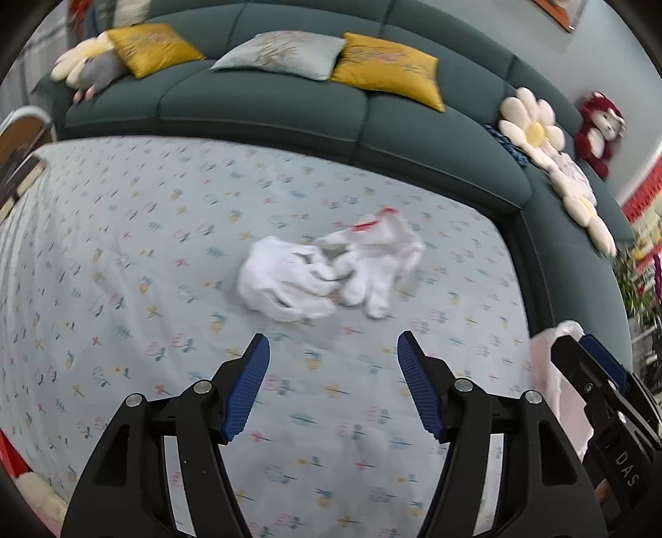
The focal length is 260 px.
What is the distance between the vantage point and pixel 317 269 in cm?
24.7

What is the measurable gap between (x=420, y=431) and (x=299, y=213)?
28.3 centimetres

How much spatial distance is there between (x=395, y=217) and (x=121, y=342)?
323mm

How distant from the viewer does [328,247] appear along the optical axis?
0.277 meters

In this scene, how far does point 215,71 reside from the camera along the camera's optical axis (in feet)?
2.066

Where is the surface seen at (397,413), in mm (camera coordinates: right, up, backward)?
(63, -138, -210)

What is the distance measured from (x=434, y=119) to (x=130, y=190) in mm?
861

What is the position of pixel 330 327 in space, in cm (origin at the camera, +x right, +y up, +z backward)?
(-0.2, -5.7, -24.4)

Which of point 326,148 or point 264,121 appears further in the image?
point 326,148

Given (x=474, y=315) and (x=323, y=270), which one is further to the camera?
(x=474, y=315)

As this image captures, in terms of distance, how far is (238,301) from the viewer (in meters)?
0.236

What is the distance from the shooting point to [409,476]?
0.576 ft

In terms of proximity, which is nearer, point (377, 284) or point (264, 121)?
point (377, 284)

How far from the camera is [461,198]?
0.804 metres

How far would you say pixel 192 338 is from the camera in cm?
20.5

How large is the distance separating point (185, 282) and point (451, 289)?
0.312m

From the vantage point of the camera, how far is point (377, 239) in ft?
0.920
